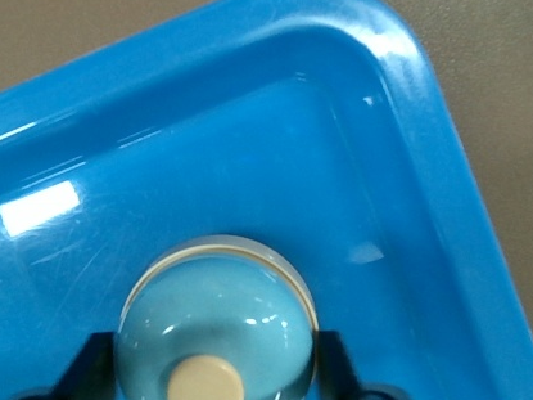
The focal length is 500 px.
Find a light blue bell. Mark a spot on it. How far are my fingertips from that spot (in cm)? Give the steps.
Where the fingertips would meet: pixel (214, 351), depth ≈ 16.4 cm
Light blue bell: pixel (218, 336), depth ≈ 13.2 cm
Forward = object depth - fingertip depth = 13.2 - 16.4 = -3.2 cm
Right of the fingertips ≈ 0.3 cm
Down from the fingertips ≈ -1.6 cm
Straight-line distance = √(forward² + right² + down²) = √((-3.2)² + 0.3² + (-1.6)²) = 3.6 cm
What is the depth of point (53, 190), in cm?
16.8
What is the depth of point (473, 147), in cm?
16.5
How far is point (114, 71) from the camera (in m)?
0.13
